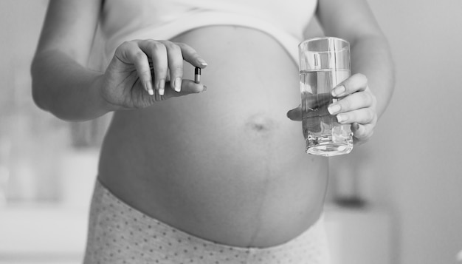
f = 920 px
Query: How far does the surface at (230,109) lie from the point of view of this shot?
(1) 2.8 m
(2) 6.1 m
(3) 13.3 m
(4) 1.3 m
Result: 4
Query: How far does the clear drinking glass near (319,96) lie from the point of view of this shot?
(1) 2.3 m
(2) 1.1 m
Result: 2
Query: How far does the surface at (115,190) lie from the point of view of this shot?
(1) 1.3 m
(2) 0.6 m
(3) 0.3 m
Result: 1
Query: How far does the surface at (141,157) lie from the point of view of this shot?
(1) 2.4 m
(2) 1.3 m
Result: 2
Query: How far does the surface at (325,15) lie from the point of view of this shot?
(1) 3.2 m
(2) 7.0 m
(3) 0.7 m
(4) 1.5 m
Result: 4
